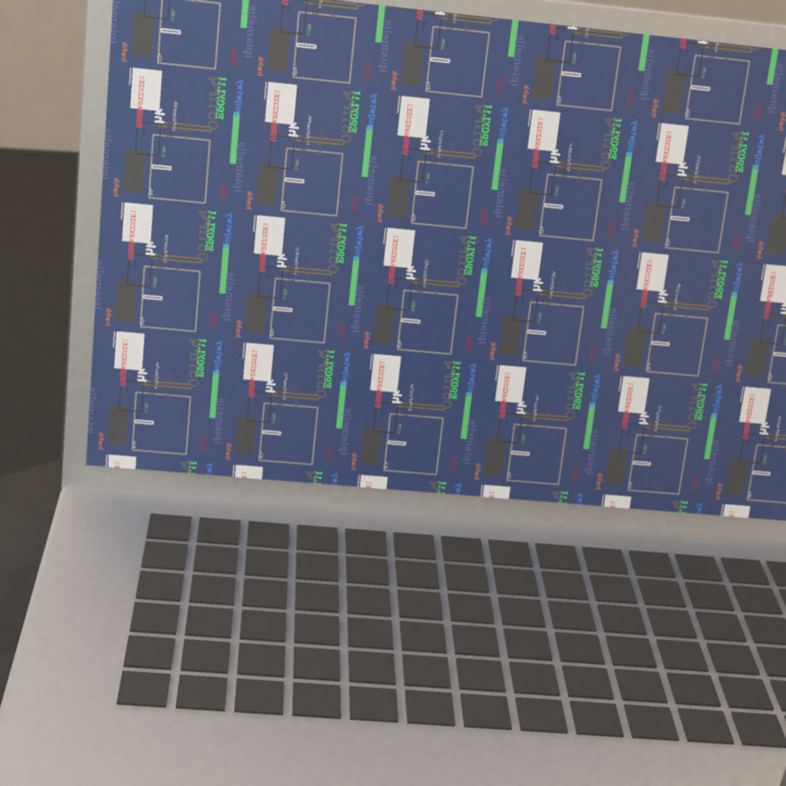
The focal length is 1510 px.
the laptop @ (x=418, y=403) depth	59.8cm
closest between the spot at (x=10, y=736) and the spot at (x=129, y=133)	the spot at (x=10, y=736)
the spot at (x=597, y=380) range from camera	60.0cm
